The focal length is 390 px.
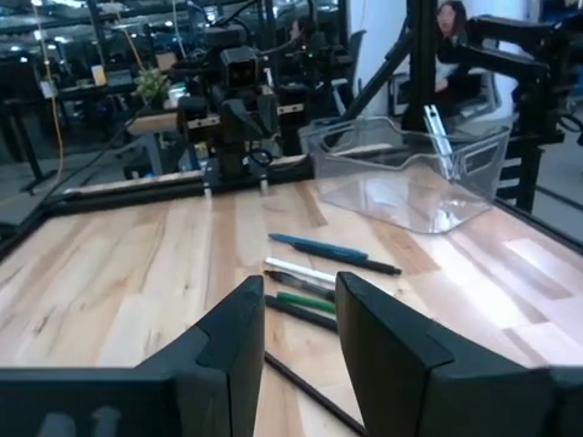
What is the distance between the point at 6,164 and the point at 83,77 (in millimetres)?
1691

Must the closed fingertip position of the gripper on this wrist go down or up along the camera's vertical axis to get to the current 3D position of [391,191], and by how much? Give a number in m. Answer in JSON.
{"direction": "up", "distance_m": 0.056}

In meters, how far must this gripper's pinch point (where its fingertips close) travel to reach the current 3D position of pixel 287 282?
0.33

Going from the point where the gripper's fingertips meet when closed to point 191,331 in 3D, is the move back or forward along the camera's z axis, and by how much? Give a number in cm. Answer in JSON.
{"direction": "back", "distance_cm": 4.1}

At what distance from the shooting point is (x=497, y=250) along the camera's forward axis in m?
0.46

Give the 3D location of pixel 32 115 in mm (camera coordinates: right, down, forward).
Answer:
(-2955, -1171, 4243)

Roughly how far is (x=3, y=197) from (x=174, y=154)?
115.89 inches

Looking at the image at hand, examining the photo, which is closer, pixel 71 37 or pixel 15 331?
pixel 15 331

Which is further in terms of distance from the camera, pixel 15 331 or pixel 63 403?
pixel 15 331

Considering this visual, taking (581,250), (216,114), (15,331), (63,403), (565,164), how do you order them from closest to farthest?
(63,403)
(15,331)
(581,250)
(216,114)
(565,164)

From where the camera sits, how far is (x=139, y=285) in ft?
1.51

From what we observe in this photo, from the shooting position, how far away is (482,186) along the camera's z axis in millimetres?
527

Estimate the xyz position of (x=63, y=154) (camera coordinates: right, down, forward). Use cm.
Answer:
(-266.1, -74.6, 438.5)

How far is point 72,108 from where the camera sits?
424.5 cm

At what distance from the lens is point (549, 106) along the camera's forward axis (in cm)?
78.8

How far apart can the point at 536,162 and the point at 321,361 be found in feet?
2.30

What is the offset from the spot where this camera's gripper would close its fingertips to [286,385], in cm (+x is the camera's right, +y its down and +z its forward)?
(-0.6, 11.0, 19.5)

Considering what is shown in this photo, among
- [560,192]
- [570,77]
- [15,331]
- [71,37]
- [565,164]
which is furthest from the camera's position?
[71,37]

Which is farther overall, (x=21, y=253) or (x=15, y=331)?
(x=21, y=253)

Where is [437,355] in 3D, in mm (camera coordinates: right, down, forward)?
(23, 21, 63)

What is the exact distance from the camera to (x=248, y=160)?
770 mm

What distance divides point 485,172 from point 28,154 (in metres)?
5.13

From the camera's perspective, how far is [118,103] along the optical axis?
4.29 m

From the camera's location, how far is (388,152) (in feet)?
2.42

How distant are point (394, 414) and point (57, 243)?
663mm

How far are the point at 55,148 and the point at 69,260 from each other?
15.396 feet

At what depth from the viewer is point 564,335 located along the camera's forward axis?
0.33 m
